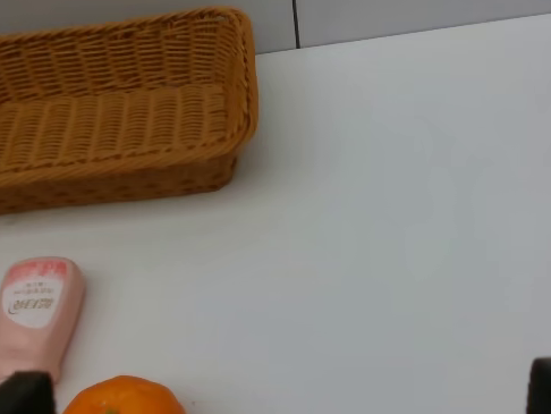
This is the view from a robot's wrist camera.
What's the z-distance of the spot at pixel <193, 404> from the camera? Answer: About 42.5 centimetres.
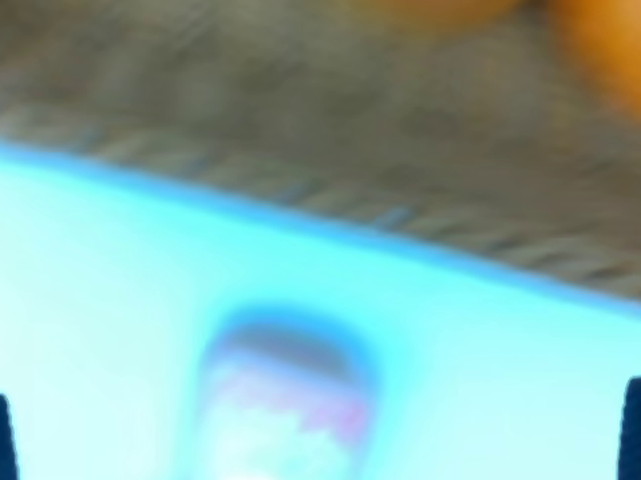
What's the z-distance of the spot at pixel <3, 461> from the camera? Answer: About 11.5 centimetres.
